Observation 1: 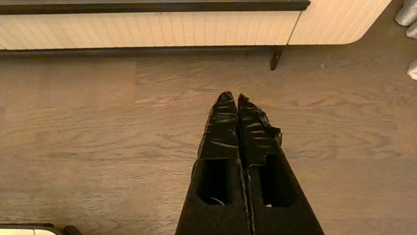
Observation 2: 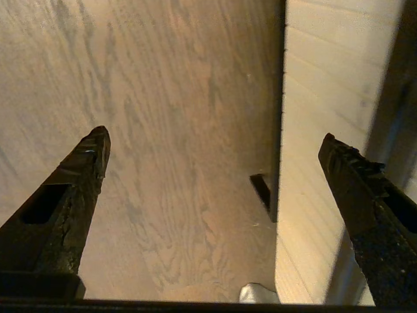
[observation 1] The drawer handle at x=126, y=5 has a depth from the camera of 523 millimetres.
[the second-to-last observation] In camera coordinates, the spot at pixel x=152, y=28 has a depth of 611 millimetres.
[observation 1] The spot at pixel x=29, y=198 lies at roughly 681 millimetres from the camera.
